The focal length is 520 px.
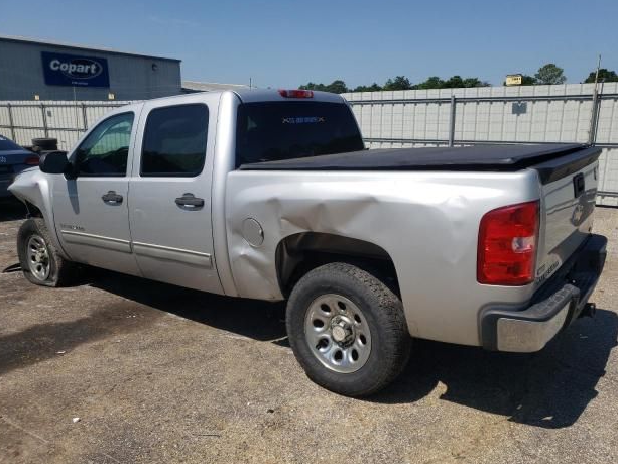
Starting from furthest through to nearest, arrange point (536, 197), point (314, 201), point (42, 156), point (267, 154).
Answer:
point (42, 156), point (267, 154), point (314, 201), point (536, 197)

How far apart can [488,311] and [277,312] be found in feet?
8.16

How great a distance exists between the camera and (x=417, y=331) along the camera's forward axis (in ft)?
9.39

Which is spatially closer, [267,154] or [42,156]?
[267,154]

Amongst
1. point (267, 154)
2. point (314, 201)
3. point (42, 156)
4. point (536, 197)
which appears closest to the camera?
point (536, 197)

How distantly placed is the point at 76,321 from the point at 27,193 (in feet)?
5.14

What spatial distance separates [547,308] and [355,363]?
1.14 m

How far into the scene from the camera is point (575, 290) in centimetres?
285

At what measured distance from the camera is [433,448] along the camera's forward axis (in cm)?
271

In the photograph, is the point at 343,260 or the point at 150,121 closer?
the point at 343,260

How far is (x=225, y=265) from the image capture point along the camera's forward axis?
3.63 m

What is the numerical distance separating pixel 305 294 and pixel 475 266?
1.09 meters

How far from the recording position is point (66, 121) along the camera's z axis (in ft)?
61.7

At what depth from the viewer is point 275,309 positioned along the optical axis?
4816mm

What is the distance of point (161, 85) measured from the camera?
43.9 metres

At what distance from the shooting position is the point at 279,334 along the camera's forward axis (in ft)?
13.9

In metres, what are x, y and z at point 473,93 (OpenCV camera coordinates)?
(3.48, -2.93, 10.97)

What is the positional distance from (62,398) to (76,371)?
386 mm

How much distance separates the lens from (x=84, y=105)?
17.9m

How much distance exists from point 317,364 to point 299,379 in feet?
0.84

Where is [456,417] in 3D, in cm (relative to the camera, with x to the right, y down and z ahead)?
(85, 106, 299)

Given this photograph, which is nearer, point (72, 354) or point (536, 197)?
point (536, 197)

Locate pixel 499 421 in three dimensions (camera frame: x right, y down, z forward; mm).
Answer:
(1079, 1070, 2944)
